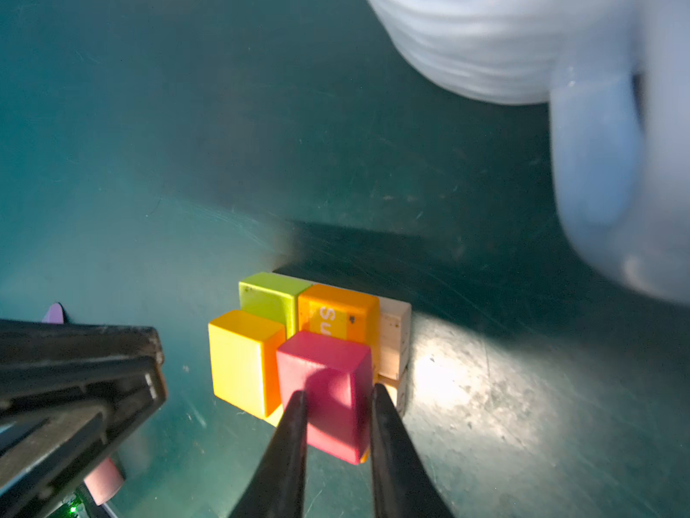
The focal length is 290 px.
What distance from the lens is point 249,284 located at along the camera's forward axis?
4.77 inches

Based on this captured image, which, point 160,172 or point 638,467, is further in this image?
point 160,172

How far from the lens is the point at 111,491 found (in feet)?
1.000

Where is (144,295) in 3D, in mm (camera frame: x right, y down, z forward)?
(-155, 26, 218)

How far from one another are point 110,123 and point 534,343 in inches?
10.78

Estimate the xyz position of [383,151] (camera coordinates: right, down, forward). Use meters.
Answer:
(0.015, -0.039, 0.111)

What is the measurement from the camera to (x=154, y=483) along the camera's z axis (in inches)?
11.08

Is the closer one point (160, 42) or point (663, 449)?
point (663, 449)

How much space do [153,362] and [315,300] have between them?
54 mm

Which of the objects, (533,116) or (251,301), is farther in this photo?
(251,301)

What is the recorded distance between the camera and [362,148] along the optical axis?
11.5 centimetres

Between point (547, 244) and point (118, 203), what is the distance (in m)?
0.264

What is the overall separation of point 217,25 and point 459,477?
0.220m

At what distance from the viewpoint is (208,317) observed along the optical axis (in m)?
0.186

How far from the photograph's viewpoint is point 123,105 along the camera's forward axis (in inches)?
7.12

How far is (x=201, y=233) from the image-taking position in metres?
0.172

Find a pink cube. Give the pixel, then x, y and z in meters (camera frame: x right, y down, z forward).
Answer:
(326, 377), at (-0.006, 0.033, 0.089)

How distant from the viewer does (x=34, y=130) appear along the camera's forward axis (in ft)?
0.832
